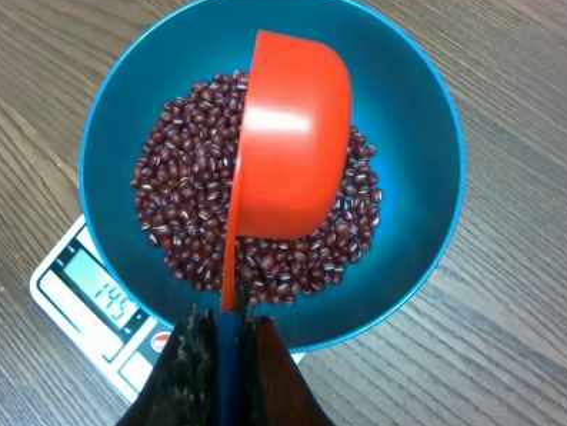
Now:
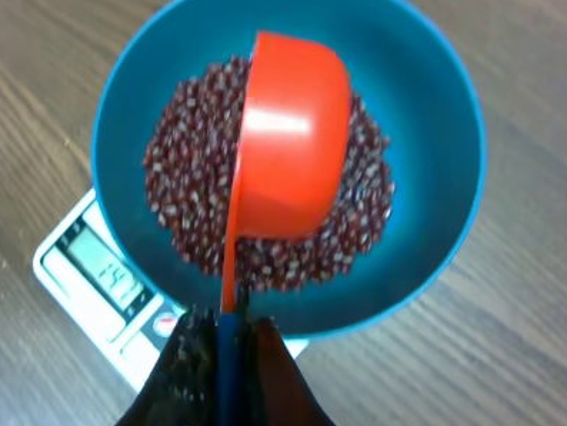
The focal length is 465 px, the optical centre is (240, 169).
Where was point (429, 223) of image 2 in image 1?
[415, 229]
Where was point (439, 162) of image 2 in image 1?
[422, 168]
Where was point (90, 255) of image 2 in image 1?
[86, 276]
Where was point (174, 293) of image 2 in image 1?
[168, 311]
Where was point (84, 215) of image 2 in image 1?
[79, 236]
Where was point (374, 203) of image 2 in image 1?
[363, 212]
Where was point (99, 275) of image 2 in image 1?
[95, 295]
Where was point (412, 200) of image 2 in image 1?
[399, 207]
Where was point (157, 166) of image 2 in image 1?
[147, 186]
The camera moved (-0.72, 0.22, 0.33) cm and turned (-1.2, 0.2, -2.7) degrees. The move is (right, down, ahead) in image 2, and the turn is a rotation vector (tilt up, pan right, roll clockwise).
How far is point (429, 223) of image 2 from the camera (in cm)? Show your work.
Match in image 1: (415, 229)
Lens distortion: small
Corrected for the turn = (415, 229) rotated by (1.2, -0.2, 2.7) degrees = (410, 227)
Parallax in x = 410 - 429 = -19 px
Pixels from centre = 410 - 240 = 170 px
Depth = (focal length × move right - pixels from centre × move ahead) / parallax = (465 × (-0.72) - 170 × 0.33) / (-19) = (-334.8 - 56.1) / (-19) = -390.9 / (-19) = 20.6 cm
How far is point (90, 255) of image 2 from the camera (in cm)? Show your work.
Match in image 1: (86, 276)
Lens distortion: small
Corrected for the turn = (86, 276) rotated by (1.2, -0.2, 2.7) degrees = (80, 259)
Parallax in x = 80 - 90 = -10 px
Pixels from centre = 80 - 240 = -160 px
Depth = (focal length × move right - pixels from centre × move ahead) / parallax = (465 × (-0.72) - (-160) × 0.33) / (-10) = (-334.8 - (-52.8)) / (-10) = -282 / (-10) = 28.2 cm
